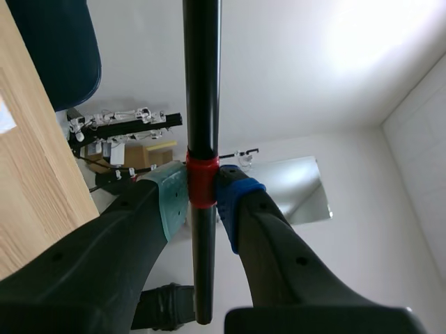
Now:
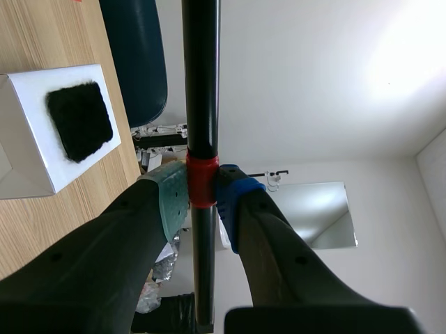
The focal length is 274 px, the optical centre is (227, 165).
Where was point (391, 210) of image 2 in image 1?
[362, 179]
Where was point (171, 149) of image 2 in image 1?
[133, 136]
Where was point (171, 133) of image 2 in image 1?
[130, 119]
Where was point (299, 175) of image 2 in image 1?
[270, 152]
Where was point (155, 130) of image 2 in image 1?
[113, 117]
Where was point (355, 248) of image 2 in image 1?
[330, 220]
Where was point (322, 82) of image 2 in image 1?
[286, 53]
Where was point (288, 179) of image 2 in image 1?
[259, 158]
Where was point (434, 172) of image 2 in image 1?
[400, 138]
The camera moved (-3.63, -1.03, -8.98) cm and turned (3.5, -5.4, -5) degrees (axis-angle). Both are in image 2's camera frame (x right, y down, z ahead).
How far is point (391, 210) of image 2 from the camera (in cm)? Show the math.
In image 1: (362, 179)
Lens distortion: small
With the camera's turn undone = (362, 179) rotated by (-3.5, 5.4, 5) degrees = (394, 211)
Disparity in x = 394 - 391 = 3 px, too small to triangulate
Depth ≈ 245.0 cm
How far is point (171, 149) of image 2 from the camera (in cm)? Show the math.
In image 1: (133, 136)
Lens distortion: small
With the camera's turn undone = (133, 136) rotated by (-3.5, 5.4, 5) degrees = (163, 147)
Disparity in x = 163 - 171 = -8 px, too small to triangulate
Depth ≈ 213.9 cm
